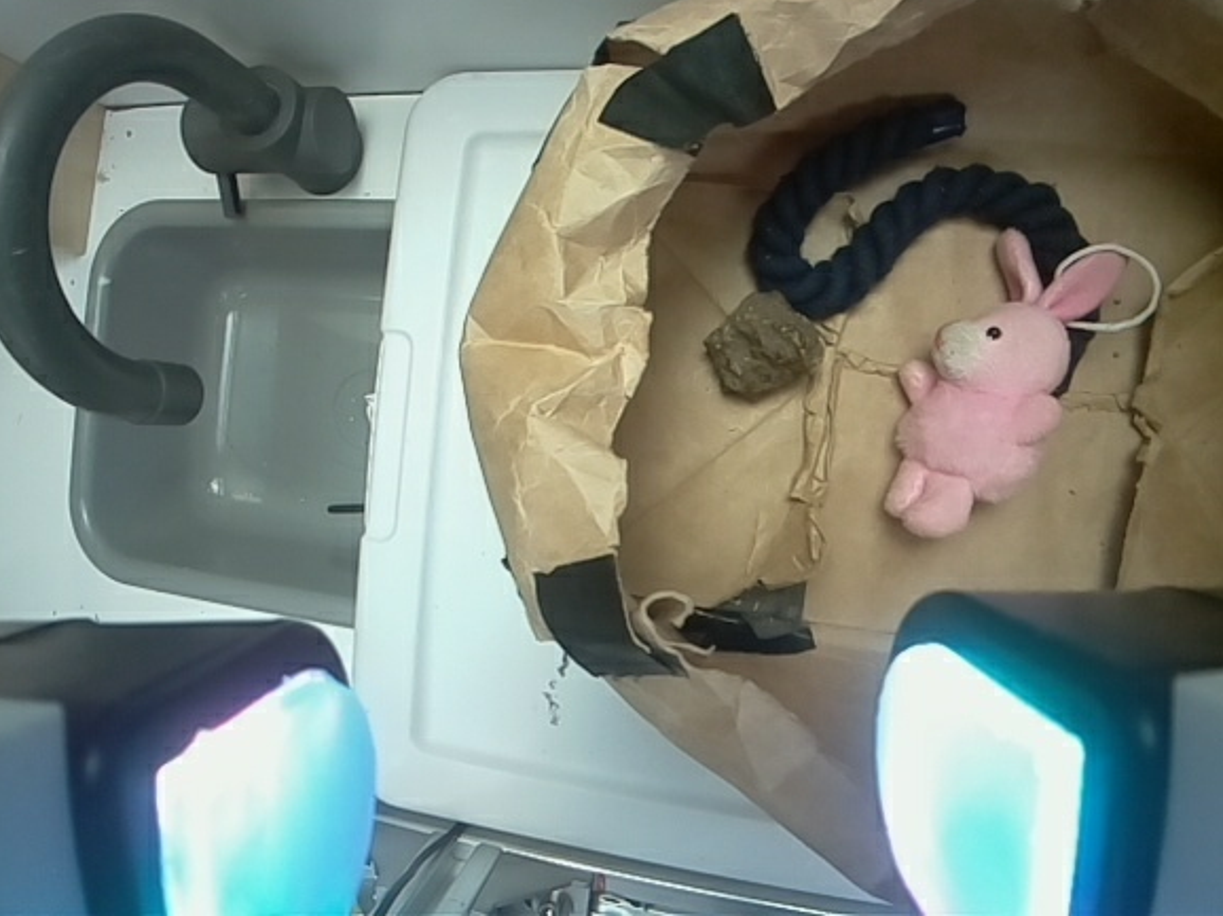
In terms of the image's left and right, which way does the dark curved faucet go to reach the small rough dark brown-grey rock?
right

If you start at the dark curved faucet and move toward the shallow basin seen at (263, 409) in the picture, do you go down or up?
down

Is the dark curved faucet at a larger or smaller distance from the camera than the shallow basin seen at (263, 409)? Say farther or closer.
closer

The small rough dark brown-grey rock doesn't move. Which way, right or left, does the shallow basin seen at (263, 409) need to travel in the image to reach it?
right

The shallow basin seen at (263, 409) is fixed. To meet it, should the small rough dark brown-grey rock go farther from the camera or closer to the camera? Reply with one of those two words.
farther

